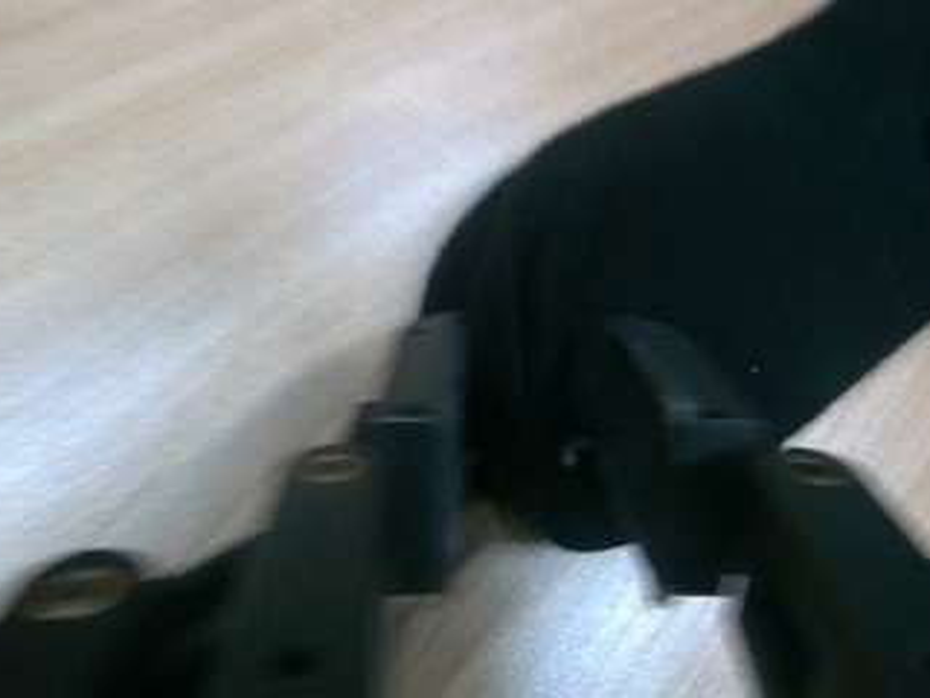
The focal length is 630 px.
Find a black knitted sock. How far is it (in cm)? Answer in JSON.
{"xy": [783, 205], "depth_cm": 14.3}
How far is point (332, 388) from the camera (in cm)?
11.8
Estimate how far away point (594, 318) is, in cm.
11.2
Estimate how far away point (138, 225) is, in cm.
11.9
